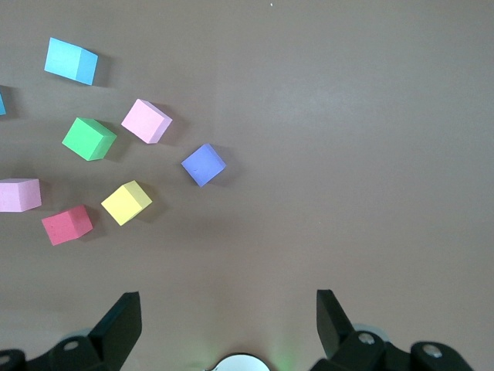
Is a finger opening of 5 cm too small for the yellow cube at pixel column 129, row 200? -> Yes
Is the gripper opening of 20 cm too narrow to fit around the pink block at pixel column 144, row 120? -> No
camera frame: the location of the yellow cube at pixel column 129, row 200 relative to the pink block at pixel column 144, row 120, as left/right, up/down, forward/back distances? (Unit: centimetres) -> Left 3.9 cm, down 15.3 cm, forward 2.5 cm
In the image, is the yellow cube at pixel column 129, row 200 up or down from the green cube at pixel column 88, row 138? -> Down
